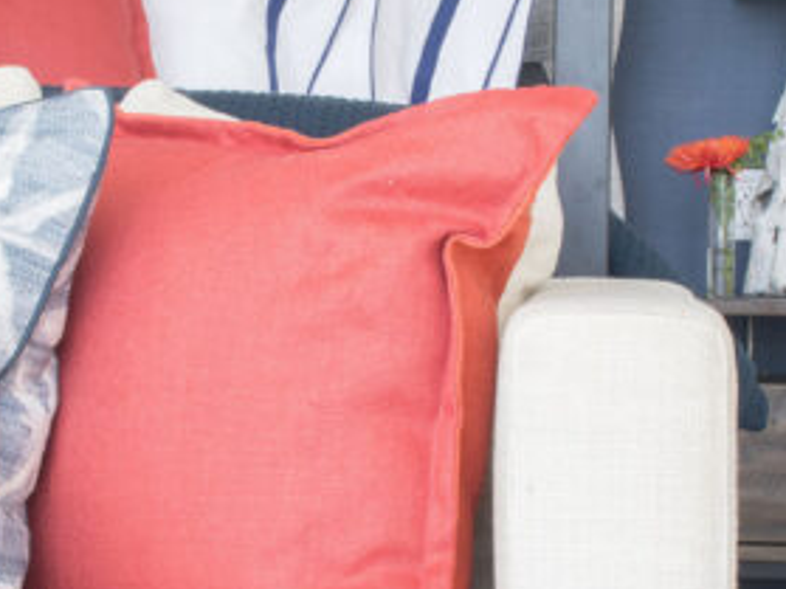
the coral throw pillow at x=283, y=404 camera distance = 6.6 ft
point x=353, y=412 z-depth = 6.6 ft
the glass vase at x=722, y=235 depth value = 12.5 ft
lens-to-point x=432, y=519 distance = 6.6 ft
